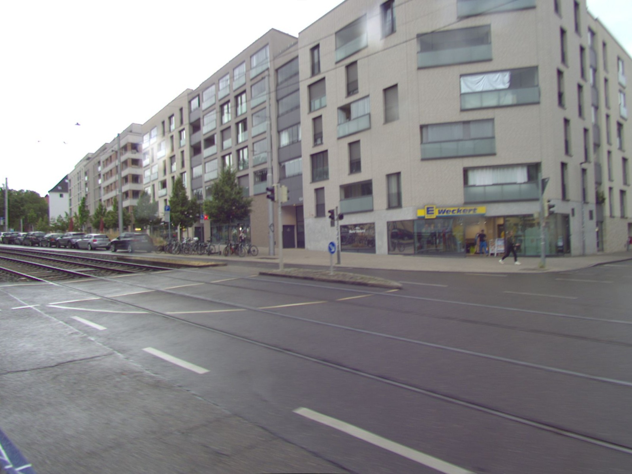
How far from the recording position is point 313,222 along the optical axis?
3289 cm

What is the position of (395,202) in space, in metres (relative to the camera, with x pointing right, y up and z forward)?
(5.35, 2.30, 26.86)

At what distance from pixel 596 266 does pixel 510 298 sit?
13.6 metres

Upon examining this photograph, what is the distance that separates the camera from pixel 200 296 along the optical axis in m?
10.5

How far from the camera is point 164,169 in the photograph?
194 feet

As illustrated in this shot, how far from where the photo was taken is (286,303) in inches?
362

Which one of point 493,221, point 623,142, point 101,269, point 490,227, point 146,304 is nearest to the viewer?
point 146,304

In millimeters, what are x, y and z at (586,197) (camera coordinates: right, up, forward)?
(18854, 2702, 28082)

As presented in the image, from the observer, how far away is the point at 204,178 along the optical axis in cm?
4838

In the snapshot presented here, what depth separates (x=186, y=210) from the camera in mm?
35807

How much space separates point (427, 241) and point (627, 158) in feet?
103

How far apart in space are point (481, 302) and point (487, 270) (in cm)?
1081

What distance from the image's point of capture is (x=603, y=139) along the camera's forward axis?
101 ft

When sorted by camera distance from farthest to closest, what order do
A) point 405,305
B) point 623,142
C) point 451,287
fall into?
1. point 623,142
2. point 451,287
3. point 405,305

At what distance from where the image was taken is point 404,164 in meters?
26.0

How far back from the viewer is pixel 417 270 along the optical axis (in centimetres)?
1882

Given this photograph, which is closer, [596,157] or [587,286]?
[587,286]

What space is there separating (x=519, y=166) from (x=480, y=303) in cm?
1881

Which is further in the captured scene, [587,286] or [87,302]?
[587,286]

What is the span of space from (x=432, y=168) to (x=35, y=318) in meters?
22.6

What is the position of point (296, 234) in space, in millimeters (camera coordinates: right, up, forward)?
(-1945, 253, 37928)

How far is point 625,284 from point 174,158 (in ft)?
175

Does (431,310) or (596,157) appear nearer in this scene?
(431,310)
